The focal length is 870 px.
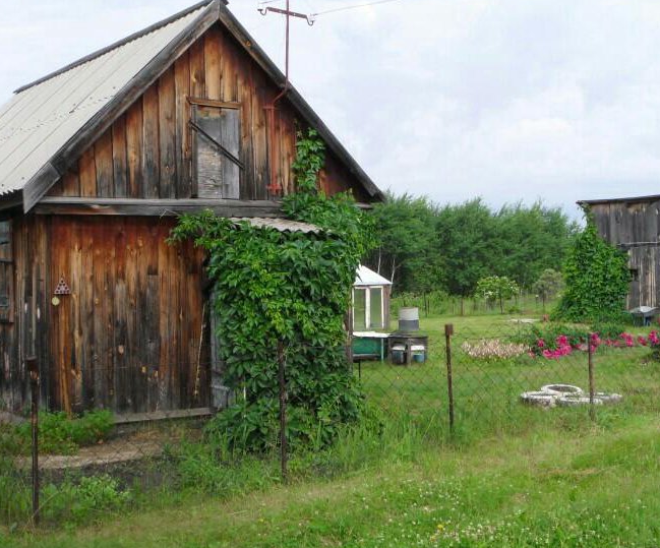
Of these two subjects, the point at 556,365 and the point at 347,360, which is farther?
the point at 556,365

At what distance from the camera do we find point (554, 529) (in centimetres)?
647

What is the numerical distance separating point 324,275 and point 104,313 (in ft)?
9.90

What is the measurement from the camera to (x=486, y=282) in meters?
43.4

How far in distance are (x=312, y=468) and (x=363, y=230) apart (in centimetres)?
401

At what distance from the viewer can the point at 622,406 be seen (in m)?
11.5

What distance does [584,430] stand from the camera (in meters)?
10.3

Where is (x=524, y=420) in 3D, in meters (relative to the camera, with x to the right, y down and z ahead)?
(2.36, 1.78, 10.55)

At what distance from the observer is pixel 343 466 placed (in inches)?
350

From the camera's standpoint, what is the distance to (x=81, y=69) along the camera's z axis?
620 inches

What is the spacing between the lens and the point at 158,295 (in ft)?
38.7

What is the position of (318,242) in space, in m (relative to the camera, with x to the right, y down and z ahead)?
(-0.14, -0.39, 10.84)

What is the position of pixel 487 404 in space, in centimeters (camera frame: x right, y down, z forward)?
(206, 170, 1138)

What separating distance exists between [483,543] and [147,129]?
7.62 meters

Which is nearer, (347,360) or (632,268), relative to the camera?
(347,360)

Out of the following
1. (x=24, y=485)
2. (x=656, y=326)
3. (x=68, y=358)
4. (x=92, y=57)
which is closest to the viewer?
(x=24, y=485)

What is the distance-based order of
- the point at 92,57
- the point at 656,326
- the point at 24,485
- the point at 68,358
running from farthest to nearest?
the point at 656,326
the point at 92,57
the point at 68,358
the point at 24,485

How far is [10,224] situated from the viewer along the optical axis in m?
11.7

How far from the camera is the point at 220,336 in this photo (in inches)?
406

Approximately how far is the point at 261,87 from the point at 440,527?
776 centimetres

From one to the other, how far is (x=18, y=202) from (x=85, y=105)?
245cm

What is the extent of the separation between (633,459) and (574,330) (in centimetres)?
1188

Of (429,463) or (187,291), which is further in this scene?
(187,291)
